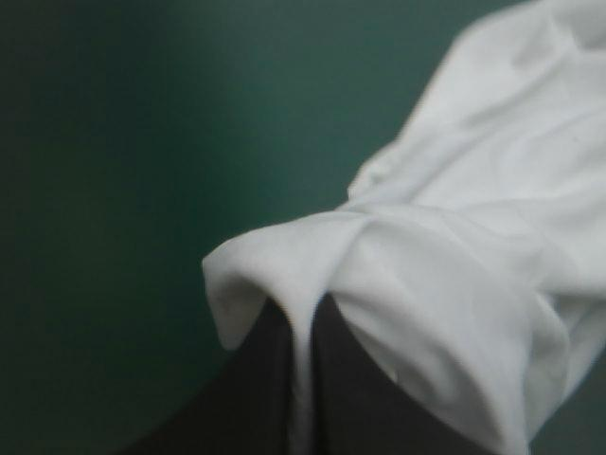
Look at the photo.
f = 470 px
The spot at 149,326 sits 330 millimeters from the camera.
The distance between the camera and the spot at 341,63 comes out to 385 millimeters.
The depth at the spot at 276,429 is 64 millimeters.
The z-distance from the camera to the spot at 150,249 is 347 millimeters.
